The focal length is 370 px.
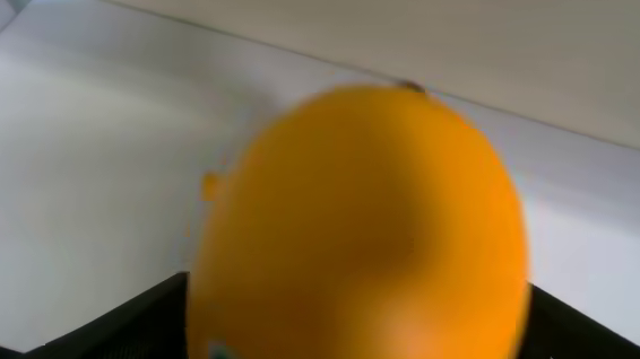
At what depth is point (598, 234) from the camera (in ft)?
0.62

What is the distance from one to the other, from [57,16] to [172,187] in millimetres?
144

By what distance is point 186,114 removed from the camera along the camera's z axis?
0.20 m

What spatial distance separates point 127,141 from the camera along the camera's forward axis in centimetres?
19.2

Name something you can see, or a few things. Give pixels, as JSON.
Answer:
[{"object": "round orange toy", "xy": [357, 244]}]

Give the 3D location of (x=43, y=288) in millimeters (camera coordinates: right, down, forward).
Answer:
(-118, 47, 157)

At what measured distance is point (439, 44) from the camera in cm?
19.5

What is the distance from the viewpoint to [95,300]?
15.6cm

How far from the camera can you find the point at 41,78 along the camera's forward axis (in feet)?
0.68

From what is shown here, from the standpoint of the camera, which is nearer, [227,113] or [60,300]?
[60,300]

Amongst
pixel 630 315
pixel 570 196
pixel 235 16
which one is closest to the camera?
pixel 630 315

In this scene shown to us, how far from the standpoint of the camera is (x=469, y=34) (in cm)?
18.5

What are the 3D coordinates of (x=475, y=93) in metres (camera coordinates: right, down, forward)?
(0.092, -0.051, 0.215)

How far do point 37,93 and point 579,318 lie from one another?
255mm

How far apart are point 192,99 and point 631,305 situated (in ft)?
0.82

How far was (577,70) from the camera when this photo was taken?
185 mm

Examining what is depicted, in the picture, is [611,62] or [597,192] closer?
[611,62]

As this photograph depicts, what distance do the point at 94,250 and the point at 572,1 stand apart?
23.9 cm
